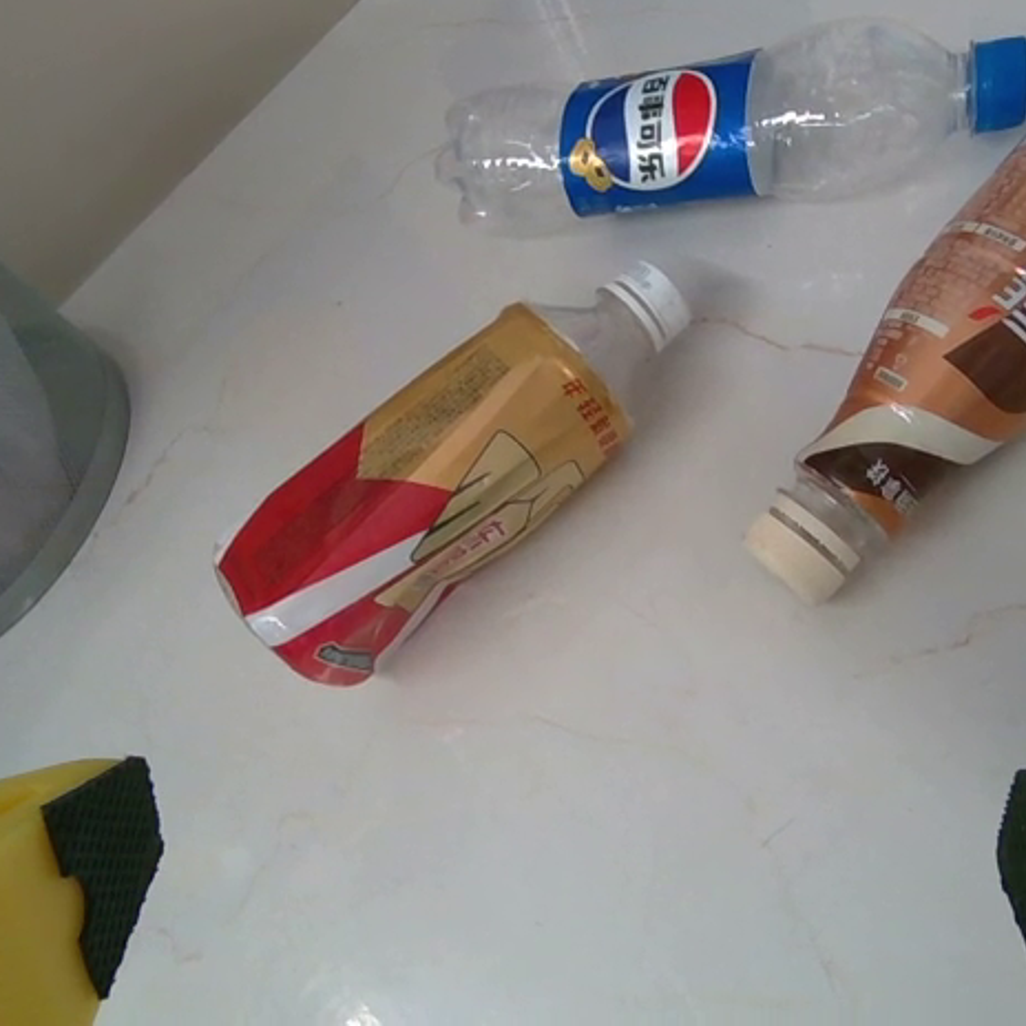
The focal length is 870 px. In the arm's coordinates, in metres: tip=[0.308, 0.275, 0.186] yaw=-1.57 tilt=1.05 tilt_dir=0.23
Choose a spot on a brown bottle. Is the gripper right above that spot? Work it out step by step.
Brown bottle: pixel (1011, 297)
Where the gripper would land: (809, 930)
Gap right in the image ~ 0.082 m
Gap up in the image ~ 0.149 m
Image right, in the arm's axes = (cos(yaw), sin(yaw)) = (cos(-1.57), sin(-1.57)) = (0.001, -1.000)
Image up, in the arm's axes = (-sin(yaw), cos(yaw)) = (1.000, 0.001)
Move = gap right * image right + gap up * image up = 0.082 * (0.001, -1.000) + 0.149 * (1.000, 0.001) = (0.149, -0.082) m
Goal = tip + move = (0.308, 0.275) + (0.149, -0.082) = (0.457, 0.193) m
Length of the move = sqrt(0.149**2 + (-0.082)**2) = 0.170 m
Lined up (within 0.02 m)? 0.170 >= 0.02, so no
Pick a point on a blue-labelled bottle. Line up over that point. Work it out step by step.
Blue-labelled bottle: pixel (728, 131)
Where the gripper would land: (809, 930)
Gap right in the image ~ 0.012 m (measured parallel to the ground, though from here the point appears left of the landing spot)
Gap up in the image ~ 0.261 m
Image right, in the arm's axes = (cos(yaw), sin(yaw)) = (cos(-1.57), sin(-1.57)) = (0.001, -1.000)
Image up, in the arm's axes = (-sin(yaw), cos(yaw)) = (1.000, 0.001)
Move = gap right * image right + gap up * image up = 0.012 * (0.001, -1.000) + 0.261 * (1.000, 0.001) = (0.261, -0.012) m
Goal = tip + move = (0.308, 0.275) + (0.261, -0.012) = (0.569, 0.263) m
Length of the move = sqrt(0.261**2 + (-0.012)**2) = 0.261 m
Already lined up (within 0.02 m)? 0.261 >= 0.02, so no
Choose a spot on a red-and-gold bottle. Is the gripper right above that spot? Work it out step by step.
Red-and-gold bottle: pixel (425, 496)
Where the gripper would land: (809, 930)
Gap right in the image ~ -0.095 m
Gap up in the image ~ 0.120 m
Image right, in the arm's axes = (cos(yaw), sin(yaw)) = (cos(-1.57), sin(-1.57)) = (0.001, -1.000)
Image up, in the arm's axes = (-sin(yaw), cos(yaw)) = (1.000, 0.001)
Move = gap right * image right + gap up * image up = -0.095 * (0.001, -1.000) + 0.120 * (1.000, 0.001) = (0.120, 0.095) m
Goal = tip + move = (0.308, 0.275) + (0.120, 0.095) = (0.428, 0.370) m
Length of the move = sqrt(0.120**2 + 0.095**2) = 0.153 m
Lined up (within 0.02 m)? 0.153 >= 0.02, so no
